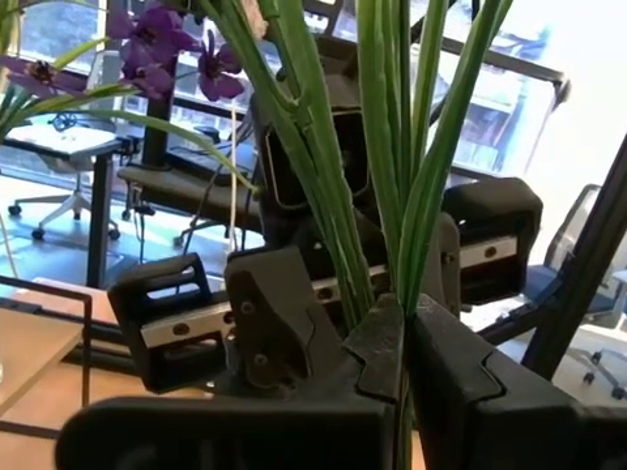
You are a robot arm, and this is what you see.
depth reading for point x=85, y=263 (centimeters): 230.3
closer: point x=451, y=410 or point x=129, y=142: point x=451, y=410
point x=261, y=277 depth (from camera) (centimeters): 16.6
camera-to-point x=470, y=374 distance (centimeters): 6.4
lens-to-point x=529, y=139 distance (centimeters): 310.8
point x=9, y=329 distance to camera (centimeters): 38.5
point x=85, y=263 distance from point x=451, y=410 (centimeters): 254.4
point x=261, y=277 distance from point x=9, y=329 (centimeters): 33.3
